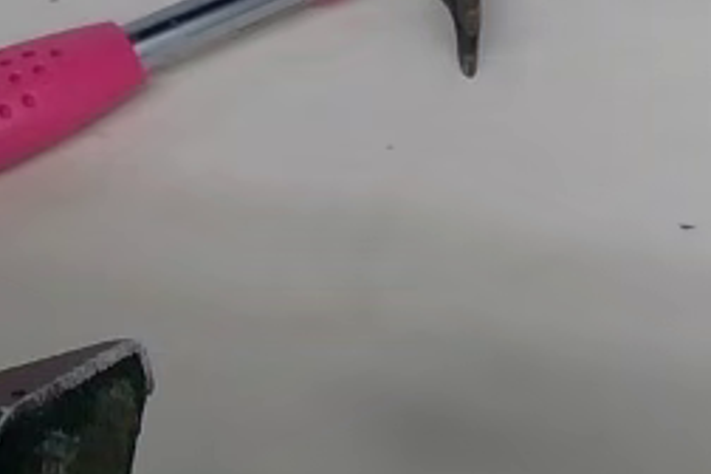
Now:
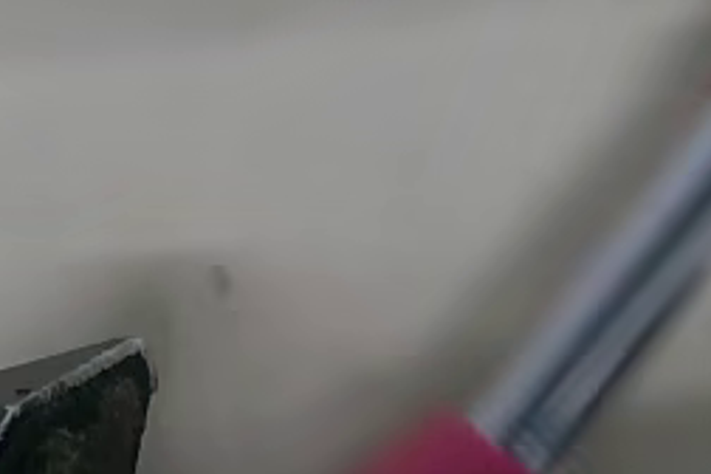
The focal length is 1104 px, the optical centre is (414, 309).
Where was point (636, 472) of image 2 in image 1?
[191, 90]
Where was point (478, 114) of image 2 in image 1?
out of view
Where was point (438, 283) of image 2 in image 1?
[145, 13]
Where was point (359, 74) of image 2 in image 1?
out of view
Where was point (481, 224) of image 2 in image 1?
out of view
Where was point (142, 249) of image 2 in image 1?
out of view
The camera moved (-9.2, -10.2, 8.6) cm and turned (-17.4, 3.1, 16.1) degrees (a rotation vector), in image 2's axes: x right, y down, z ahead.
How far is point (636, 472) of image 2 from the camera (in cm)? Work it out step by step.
Same point in image 1: (191, 90)
Lens distortion: small
Without the rotation = (191, 90) rotated by (17.4, -3.1, -16.1) degrees = (-8, -202)
Shift in y = -202 - 472 = -674 px
Pixels from centre = -202 - 309 = -511 px
Depth = (focal length × move down - pixels from centre × move ahead) / shift = (1104 × (-10.2) - (-511) × 8.6) / (-674) = (-11260.8 - (-4394.6)) / (-674) = -6866.2 / (-674) = 10.2 cm
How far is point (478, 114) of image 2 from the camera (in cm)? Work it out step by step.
Same point in image 1: out of view, so can't triangulate
Estimated depth ≈ 11.5 cm
